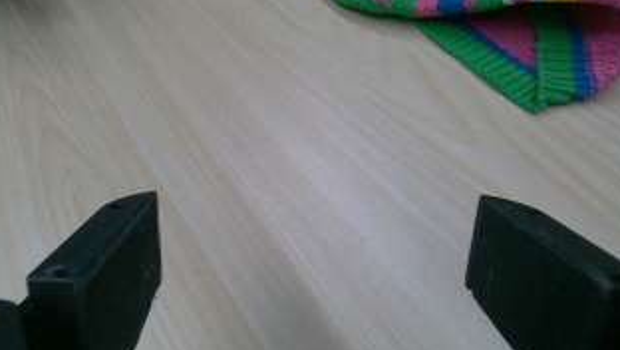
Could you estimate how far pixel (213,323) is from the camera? Somewhere near 163 millimetres.
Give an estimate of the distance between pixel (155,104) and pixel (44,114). Straight line: 65 millimetres.
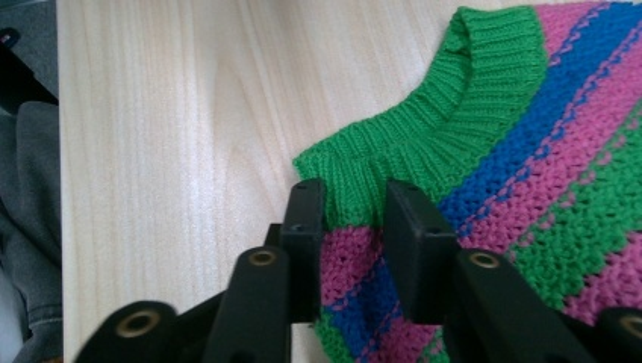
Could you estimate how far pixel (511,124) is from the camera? Somewhere near 94 millimetres.
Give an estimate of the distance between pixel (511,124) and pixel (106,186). Straight line: 140 millimetres.
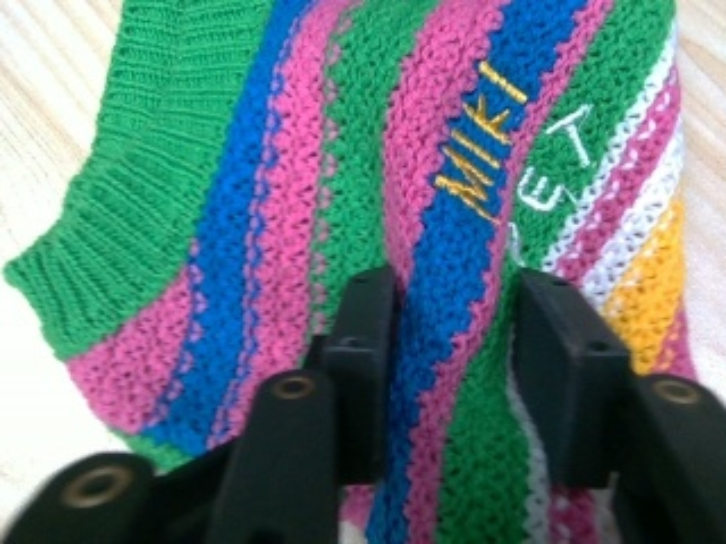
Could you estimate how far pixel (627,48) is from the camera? Somewhere near 85 millimetres.
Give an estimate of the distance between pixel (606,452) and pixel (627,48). Straight line: 70 millimetres.
